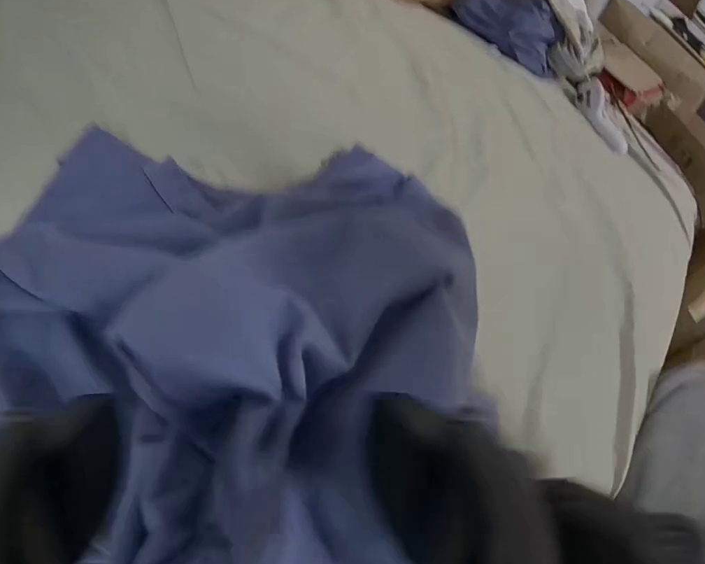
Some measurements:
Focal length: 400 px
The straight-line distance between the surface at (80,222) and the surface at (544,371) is 12.0 inches.
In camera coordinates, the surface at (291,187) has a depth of 9.7 inches.
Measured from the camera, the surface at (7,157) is 6.9 inches away.
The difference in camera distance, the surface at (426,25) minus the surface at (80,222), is 13.1 inches.
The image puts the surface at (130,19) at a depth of 11.1 inches.
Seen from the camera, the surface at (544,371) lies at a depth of 10.3 inches.
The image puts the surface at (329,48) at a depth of 14.2 inches.
